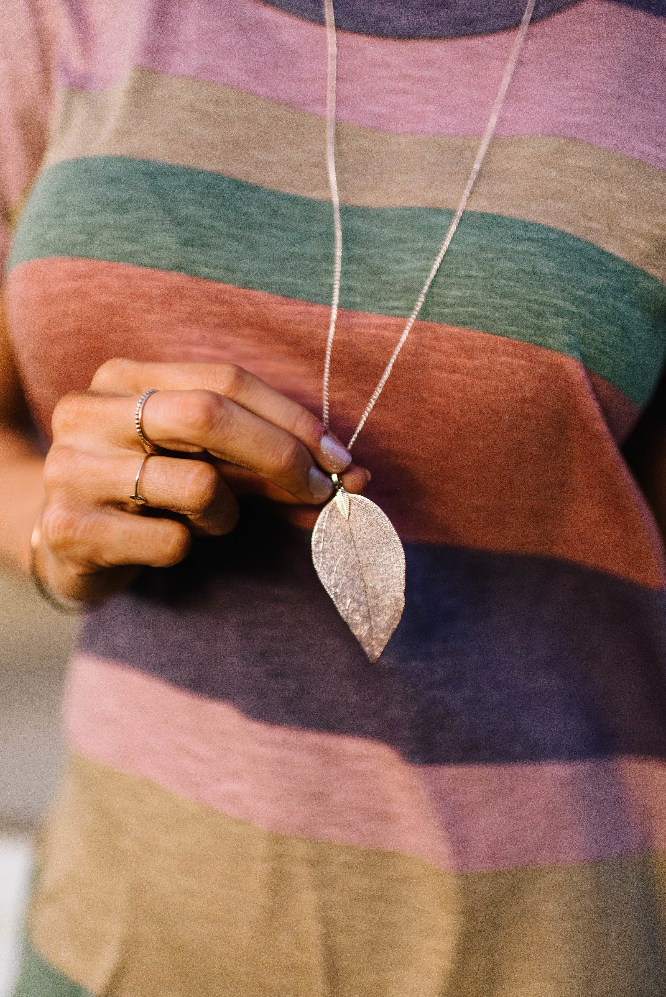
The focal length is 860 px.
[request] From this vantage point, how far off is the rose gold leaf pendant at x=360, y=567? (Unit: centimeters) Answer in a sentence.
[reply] The depth of the rose gold leaf pendant at x=360, y=567 is 26.8cm.
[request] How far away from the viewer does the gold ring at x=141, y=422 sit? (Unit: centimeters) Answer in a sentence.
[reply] Looking through the camera, the gold ring at x=141, y=422 is about 24.9cm away.
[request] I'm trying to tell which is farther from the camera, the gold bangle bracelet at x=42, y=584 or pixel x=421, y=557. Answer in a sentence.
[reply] Out of the gold bangle bracelet at x=42, y=584 and pixel x=421, y=557, the one further from the camera is the gold bangle bracelet at x=42, y=584.
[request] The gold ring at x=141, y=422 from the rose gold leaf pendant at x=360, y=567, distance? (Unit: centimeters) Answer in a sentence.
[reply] The segment joining the gold ring at x=141, y=422 and the rose gold leaf pendant at x=360, y=567 has a length of 8.0cm.
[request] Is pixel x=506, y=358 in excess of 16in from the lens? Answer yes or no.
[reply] no
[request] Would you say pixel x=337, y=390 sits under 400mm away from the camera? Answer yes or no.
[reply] yes
